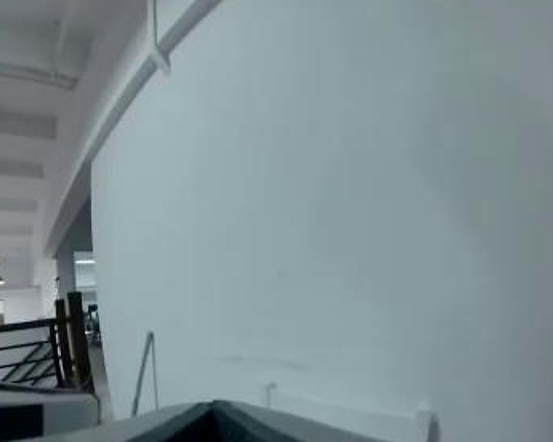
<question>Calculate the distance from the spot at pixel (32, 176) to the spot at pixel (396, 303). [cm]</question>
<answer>512.5 cm.</answer>
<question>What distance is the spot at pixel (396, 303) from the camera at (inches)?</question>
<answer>15.5 in.</answer>
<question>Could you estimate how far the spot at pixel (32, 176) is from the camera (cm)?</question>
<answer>296.5 cm.</answer>
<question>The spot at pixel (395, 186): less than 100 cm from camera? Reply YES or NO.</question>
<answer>YES.</answer>
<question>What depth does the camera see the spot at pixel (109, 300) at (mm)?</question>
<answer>1057 mm.</answer>
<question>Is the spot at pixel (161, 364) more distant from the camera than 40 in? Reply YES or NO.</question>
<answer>NO.</answer>
